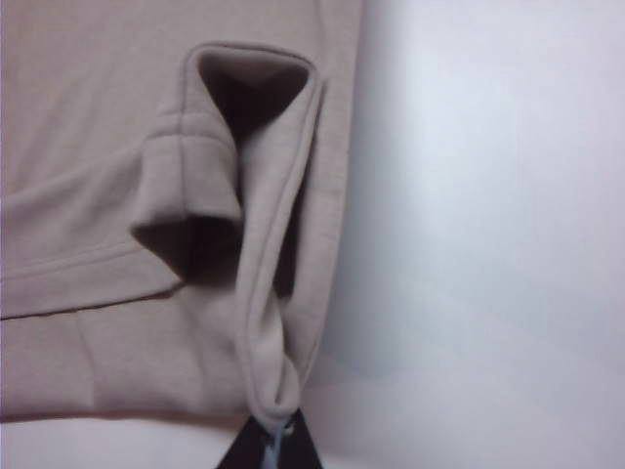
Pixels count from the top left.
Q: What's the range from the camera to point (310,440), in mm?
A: 83 millimetres.
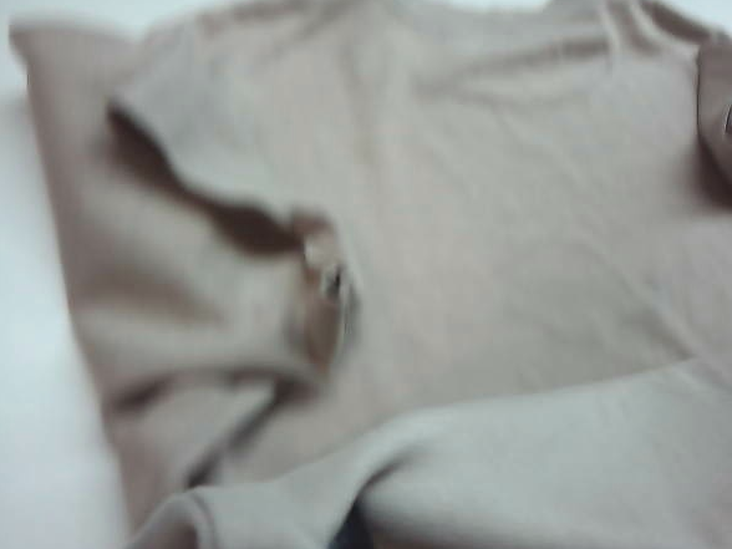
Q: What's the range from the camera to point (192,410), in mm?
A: 210 millimetres.
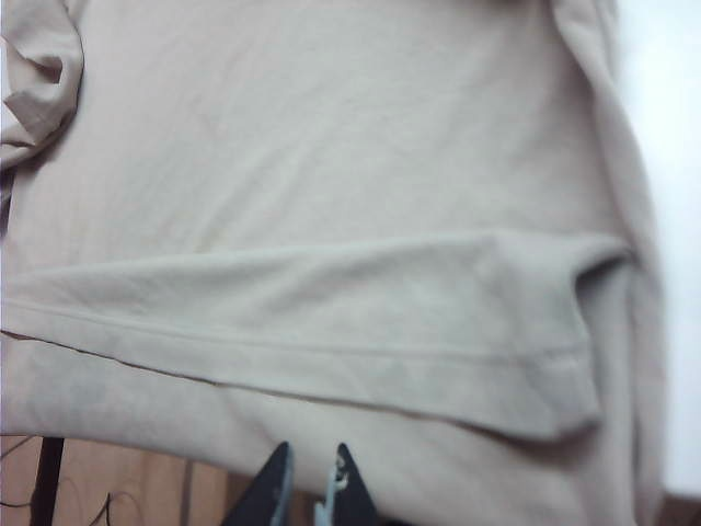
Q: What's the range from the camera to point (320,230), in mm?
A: 228 millimetres.
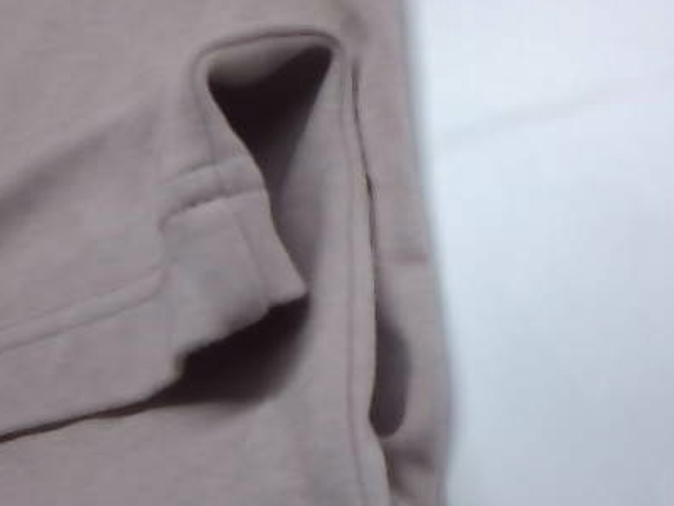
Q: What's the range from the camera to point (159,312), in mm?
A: 165 millimetres.
